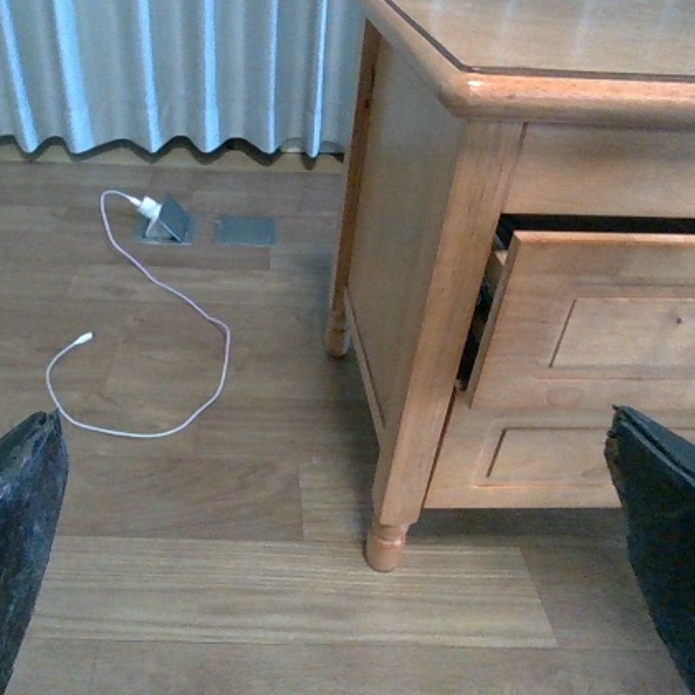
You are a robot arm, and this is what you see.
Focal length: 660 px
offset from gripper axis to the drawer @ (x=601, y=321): 23.9 centimeters right; 17.9 centimeters down.
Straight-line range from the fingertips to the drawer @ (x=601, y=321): 44.6 centimeters.
